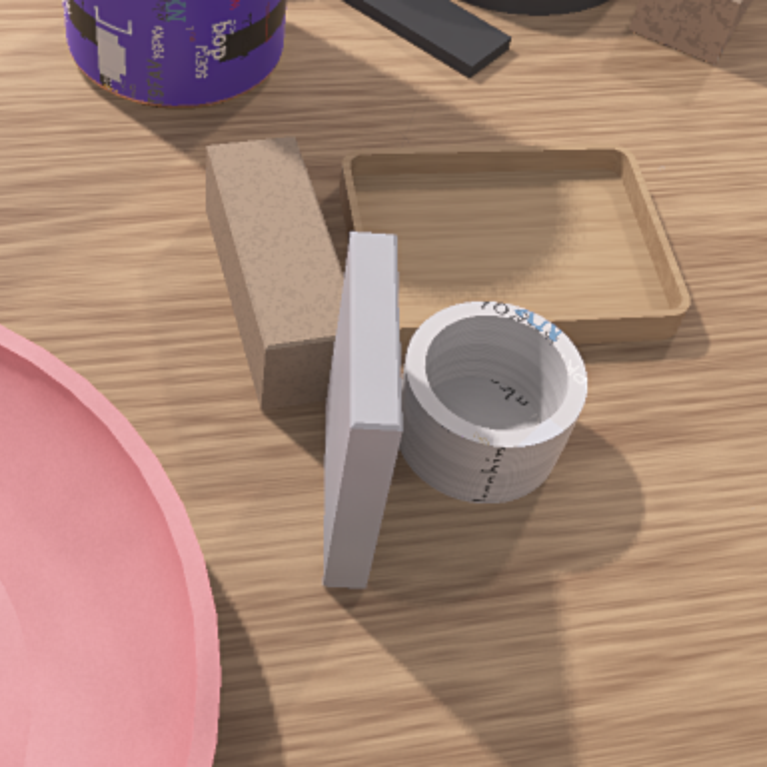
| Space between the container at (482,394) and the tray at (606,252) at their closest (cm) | 0.6 |
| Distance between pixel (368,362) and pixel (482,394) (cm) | 8.2 |
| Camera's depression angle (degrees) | 52 |
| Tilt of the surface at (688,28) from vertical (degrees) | 0 |
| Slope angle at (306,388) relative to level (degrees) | 90 |
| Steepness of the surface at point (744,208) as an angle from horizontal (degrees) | 0 |
